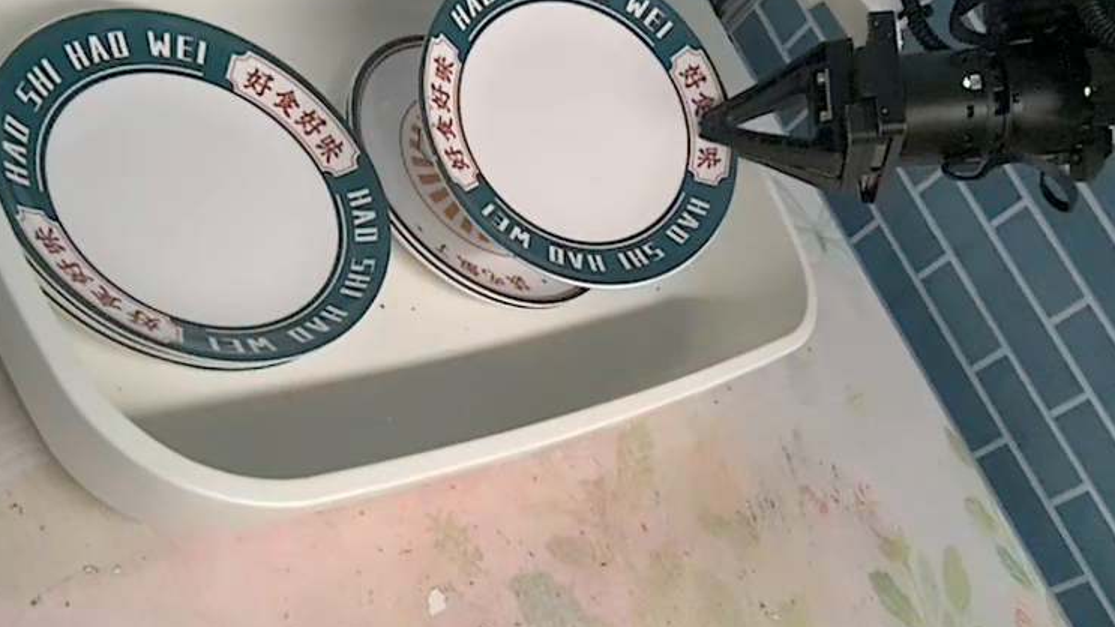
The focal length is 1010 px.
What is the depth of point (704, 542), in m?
0.59
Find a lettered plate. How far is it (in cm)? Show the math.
Position in the image: (392, 122)
Edges: (363, 64), (519, 305)
Span in pixels = √((519 − 363)² + (305 − 64)²) = 287 px
Actual span ≈ 15.3 cm
Distance from the camera = focal length × actual span ÷ span in pixels = 1010 × 15.3 ÷ 287 = 53.8 cm
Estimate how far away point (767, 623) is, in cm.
58.7
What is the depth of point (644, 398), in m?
0.48
